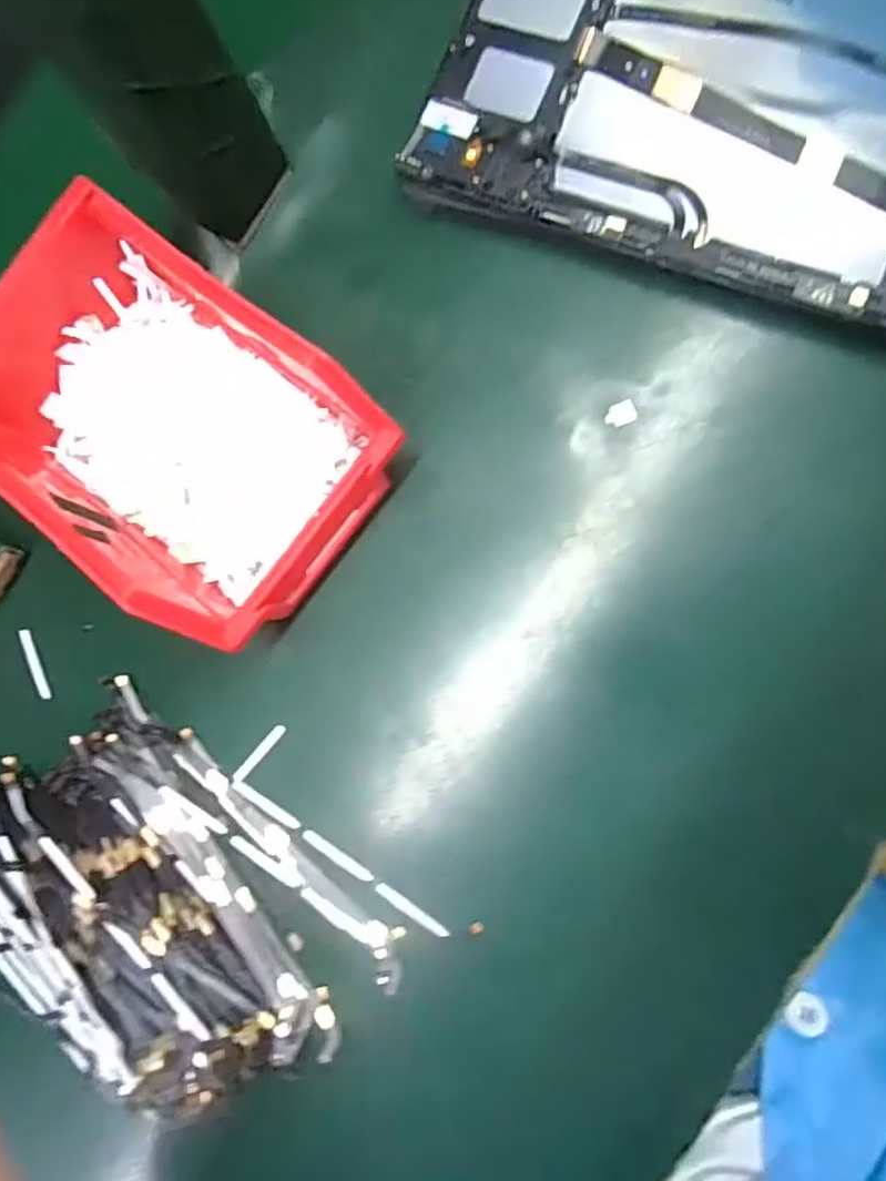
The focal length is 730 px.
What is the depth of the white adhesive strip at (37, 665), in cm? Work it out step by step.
Opposite edges: (22, 628), (47, 701)
Physical size ≈ 3.4 cm
Apparent size = √((47 − 22)² + (701 − 628)²) = 77 px
Distance from the camera = focal length × physical size ÷ apparent size = 730 × 3.4 ÷ 77 = 32.2 cm
